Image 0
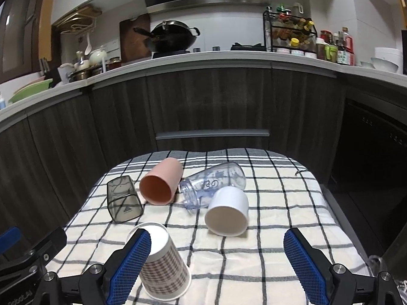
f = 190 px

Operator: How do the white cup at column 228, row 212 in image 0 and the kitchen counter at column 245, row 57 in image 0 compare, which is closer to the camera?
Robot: The white cup.
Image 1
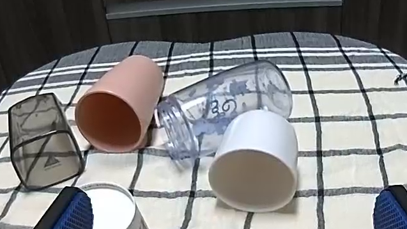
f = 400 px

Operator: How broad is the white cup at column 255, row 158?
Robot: ~0.064 meters.
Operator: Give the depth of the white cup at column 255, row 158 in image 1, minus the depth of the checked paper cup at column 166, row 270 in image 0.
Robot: 0.100 meters.
